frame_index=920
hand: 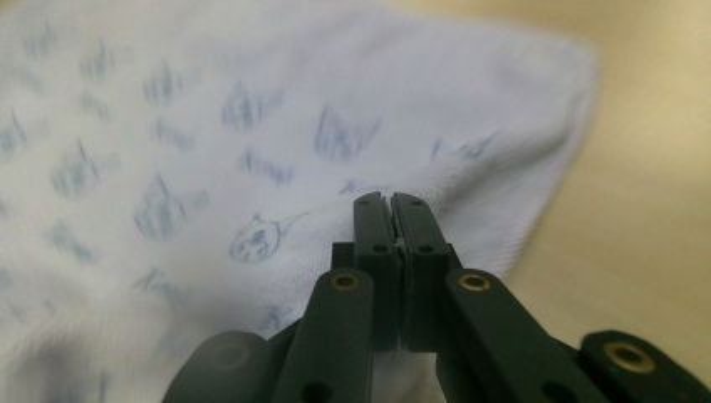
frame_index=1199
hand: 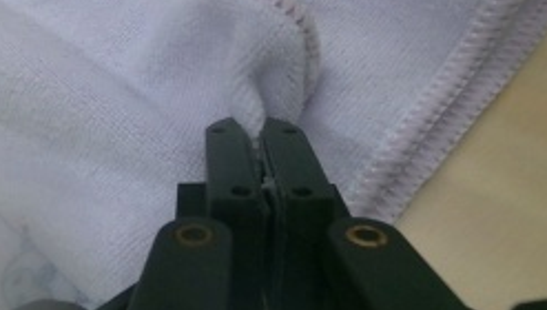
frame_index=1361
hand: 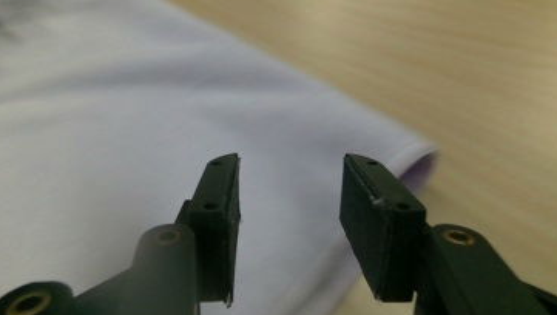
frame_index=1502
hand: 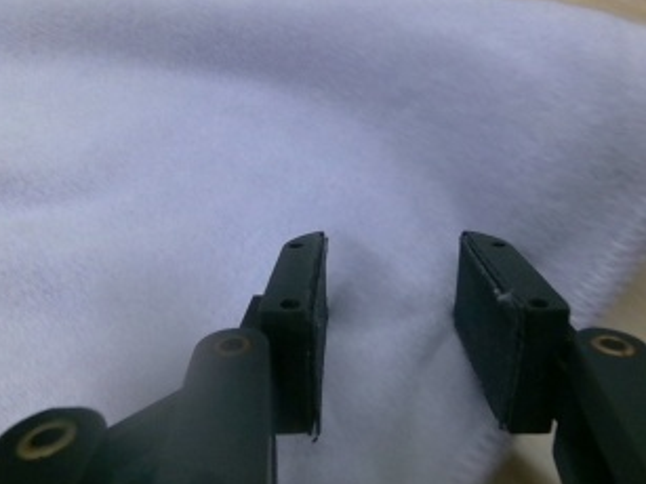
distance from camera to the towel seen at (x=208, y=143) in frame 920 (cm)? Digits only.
18.8
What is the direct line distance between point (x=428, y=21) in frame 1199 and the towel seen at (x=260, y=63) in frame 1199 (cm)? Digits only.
3.9
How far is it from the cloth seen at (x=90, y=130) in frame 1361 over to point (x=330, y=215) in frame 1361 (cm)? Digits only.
15.4
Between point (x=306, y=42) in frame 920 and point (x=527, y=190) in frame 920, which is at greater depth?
point (x=306, y=42) in frame 920
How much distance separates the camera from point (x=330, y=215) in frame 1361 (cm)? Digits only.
15.7
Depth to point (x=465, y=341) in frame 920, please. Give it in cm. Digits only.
6.2
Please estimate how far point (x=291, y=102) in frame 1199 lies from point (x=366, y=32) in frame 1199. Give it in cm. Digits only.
2.6
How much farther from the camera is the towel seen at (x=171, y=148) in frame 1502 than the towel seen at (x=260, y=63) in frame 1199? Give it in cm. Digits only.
3.8
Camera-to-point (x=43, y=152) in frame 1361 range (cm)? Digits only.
19.6
